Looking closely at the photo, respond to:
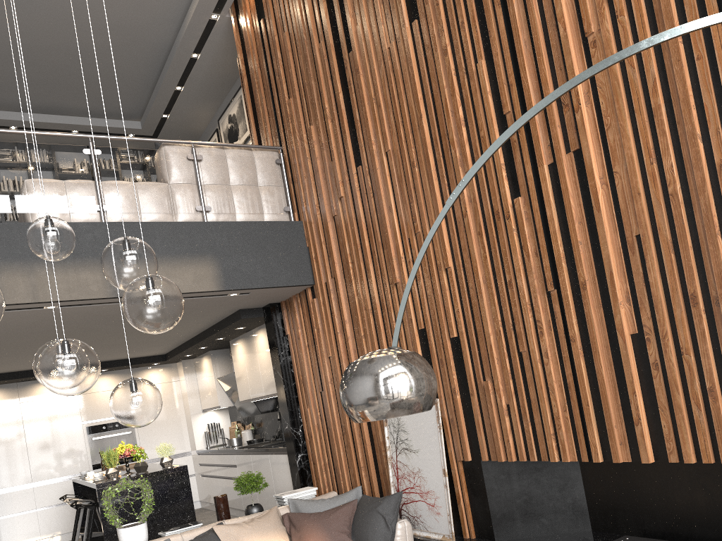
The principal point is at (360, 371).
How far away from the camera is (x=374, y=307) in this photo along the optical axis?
4871mm

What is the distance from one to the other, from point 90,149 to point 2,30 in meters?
2.85

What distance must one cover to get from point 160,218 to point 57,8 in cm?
299

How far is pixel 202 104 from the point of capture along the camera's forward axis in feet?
27.1

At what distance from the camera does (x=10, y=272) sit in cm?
445

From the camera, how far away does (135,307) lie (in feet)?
7.76

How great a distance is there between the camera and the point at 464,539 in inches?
168

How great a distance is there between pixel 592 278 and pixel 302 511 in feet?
9.07

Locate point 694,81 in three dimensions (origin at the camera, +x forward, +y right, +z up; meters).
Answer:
(2.62, 1.41, 1.23)

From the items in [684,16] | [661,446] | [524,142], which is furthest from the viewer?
[524,142]

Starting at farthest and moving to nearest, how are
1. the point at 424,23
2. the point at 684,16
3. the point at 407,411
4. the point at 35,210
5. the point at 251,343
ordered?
the point at 251,343
the point at 35,210
the point at 424,23
the point at 684,16
the point at 407,411

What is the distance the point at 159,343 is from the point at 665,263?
643 cm

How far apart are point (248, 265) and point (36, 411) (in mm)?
5033

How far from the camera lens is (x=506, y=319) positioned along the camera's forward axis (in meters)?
3.70

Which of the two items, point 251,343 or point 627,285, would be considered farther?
point 251,343

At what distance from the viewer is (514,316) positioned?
364 centimetres

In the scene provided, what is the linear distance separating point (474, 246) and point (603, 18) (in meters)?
1.36

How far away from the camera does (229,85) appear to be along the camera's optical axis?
7.89m

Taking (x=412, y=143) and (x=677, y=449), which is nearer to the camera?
(x=677, y=449)

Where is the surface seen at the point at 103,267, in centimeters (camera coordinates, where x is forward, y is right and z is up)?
(265, -110, 45)

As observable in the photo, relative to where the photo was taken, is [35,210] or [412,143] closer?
[412,143]

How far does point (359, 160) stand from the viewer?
4.83 meters

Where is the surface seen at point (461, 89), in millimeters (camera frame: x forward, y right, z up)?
(3789, 617, 1731)
